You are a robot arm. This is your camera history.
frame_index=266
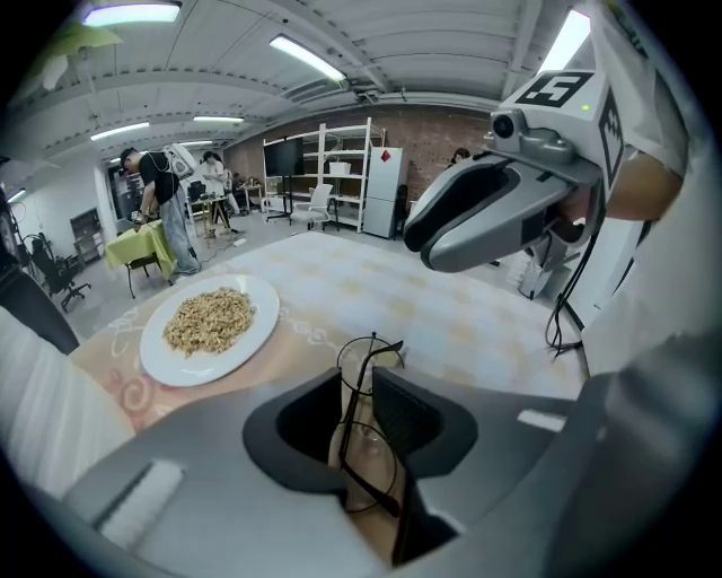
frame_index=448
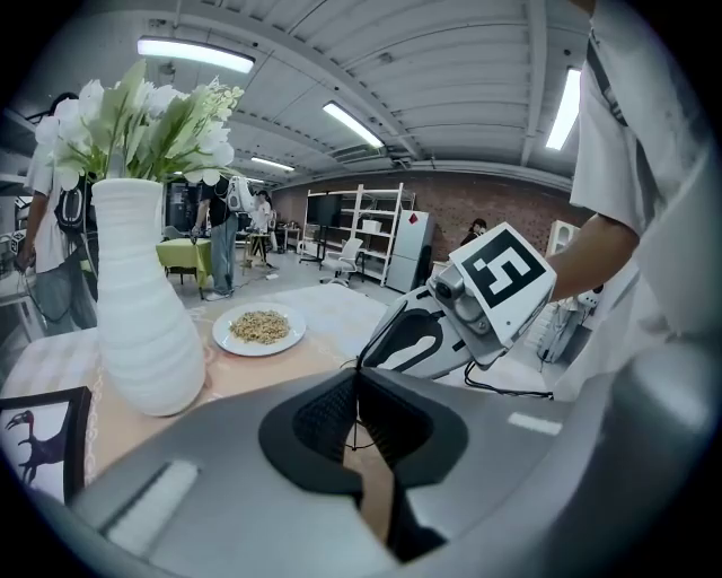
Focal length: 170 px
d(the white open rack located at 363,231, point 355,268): 100.1 cm
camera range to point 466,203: 269.3 cm
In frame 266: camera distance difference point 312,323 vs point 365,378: 4.2 cm
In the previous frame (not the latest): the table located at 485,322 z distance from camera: 18.1 cm
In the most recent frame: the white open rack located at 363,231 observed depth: 349.9 cm
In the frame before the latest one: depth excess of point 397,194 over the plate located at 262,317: 247.8 cm
